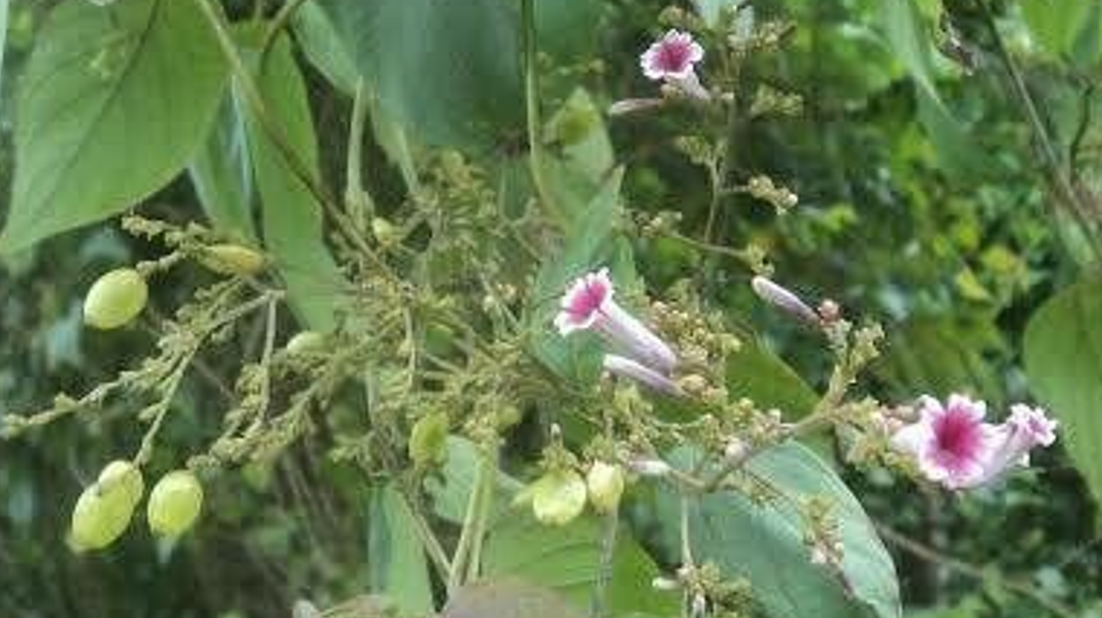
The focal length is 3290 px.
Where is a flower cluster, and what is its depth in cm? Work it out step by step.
Pixel: (972, 442)
Opposite edges: (894, 445), (1057, 436)
Size in pixels = sqrt((1057 - 894)^2 + (445 - 436)^2) = 163 px
True size: about 1.7 cm
Depth = focal length * true size / size in pixels = 3290 * 1.7 / 163 = 34.3 cm
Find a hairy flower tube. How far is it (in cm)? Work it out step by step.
Pixel: (610, 323)
Opposite edges: (566, 288), (674, 367)
Size in pixels = sqrt((674 - 566)^2 + (367 - 288)^2) = 134 px
True size: about 1.4 cm
Depth = focal length * true size / size in pixels = 3290 * 1.4 / 134 = 34.4 cm
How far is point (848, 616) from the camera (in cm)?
36.6
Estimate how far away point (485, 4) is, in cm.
37.5
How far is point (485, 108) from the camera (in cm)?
37.9
